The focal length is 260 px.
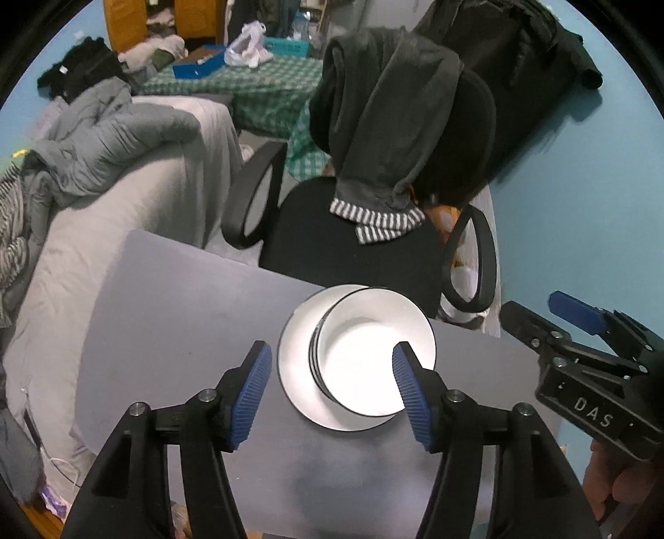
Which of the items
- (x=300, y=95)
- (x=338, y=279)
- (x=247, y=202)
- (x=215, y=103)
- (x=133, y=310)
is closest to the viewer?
(x=133, y=310)

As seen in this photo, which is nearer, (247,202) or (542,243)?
(247,202)

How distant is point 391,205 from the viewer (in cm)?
61.8

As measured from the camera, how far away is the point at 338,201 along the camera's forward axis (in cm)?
59.7

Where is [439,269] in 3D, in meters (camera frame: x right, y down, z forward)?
(0.293, -0.025, 0.636)

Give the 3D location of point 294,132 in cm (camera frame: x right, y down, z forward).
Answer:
(-17.2, -71.9, 109.8)

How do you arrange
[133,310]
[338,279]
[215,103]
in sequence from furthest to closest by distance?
[215,103], [338,279], [133,310]

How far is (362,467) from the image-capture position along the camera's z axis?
0.23 metres

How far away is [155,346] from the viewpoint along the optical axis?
0.695 feet

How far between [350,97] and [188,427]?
56.5cm

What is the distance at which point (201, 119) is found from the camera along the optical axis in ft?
2.06

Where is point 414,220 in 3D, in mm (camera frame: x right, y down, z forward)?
(221, -151, 623)

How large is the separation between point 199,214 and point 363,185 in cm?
61.1

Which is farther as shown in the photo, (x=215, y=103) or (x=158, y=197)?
(x=215, y=103)

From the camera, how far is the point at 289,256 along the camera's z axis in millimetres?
526

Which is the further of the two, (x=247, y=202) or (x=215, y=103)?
(x=215, y=103)

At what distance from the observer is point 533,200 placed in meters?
0.60

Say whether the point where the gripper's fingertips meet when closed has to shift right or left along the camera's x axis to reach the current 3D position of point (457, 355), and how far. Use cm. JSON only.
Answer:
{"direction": "right", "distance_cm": 18.4}

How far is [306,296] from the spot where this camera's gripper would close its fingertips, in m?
0.15

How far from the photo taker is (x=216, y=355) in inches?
9.08

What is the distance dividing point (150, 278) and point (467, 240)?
1032mm

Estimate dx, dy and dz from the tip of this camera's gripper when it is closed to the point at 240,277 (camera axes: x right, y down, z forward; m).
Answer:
(-0.096, -0.036, 0.136)

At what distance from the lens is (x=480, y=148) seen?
1.525 ft

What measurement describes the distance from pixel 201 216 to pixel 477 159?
911mm

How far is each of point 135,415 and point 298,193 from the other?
0.58 m

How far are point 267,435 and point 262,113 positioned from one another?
1.29m

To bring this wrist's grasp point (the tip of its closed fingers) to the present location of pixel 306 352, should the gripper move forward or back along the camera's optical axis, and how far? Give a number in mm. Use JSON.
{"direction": "forward", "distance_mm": 123}
